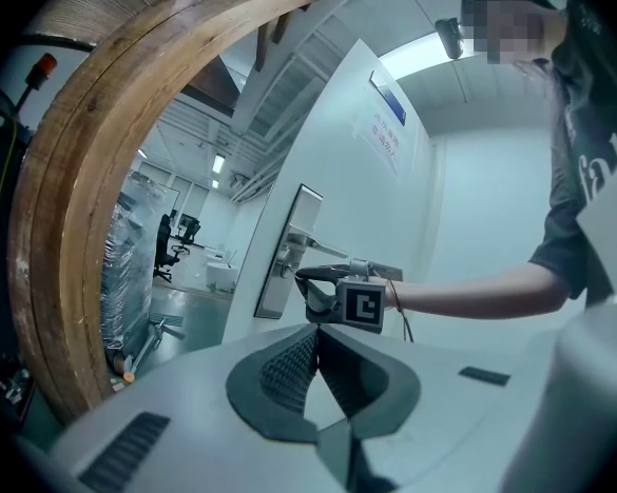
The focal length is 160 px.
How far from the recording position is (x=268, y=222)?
1.117 ft

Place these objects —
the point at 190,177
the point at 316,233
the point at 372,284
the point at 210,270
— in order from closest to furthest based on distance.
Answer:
the point at 372,284 → the point at 316,233 → the point at 210,270 → the point at 190,177

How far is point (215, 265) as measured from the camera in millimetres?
3273

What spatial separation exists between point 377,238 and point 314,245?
31.5 cm

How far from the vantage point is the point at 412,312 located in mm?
769

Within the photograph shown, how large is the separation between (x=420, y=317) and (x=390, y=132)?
94.8 cm

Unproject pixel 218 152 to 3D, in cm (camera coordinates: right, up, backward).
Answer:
(-192.7, 200.2, -286.3)

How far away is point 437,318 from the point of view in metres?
0.663

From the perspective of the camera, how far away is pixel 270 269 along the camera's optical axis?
35.6cm

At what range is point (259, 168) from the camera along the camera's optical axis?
3.410 m

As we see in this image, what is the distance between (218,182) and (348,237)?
173.00 inches

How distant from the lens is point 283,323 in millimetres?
399

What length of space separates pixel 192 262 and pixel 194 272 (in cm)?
49.4

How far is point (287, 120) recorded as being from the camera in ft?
5.574

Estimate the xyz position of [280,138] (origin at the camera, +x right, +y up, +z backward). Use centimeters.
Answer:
(-42.5, 156.8, -203.3)

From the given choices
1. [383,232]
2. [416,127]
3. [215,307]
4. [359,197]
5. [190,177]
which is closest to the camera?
[359,197]

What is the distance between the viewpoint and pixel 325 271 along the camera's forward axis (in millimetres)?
289

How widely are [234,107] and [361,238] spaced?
222.9 centimetres

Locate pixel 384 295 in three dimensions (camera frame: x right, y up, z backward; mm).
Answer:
(93, -61, -179)

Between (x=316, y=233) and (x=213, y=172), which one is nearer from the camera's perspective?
(x=316, y=233)

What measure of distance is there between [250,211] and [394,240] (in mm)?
3791

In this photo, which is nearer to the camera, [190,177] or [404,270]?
[404,270]

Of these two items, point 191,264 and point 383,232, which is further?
point 191,264
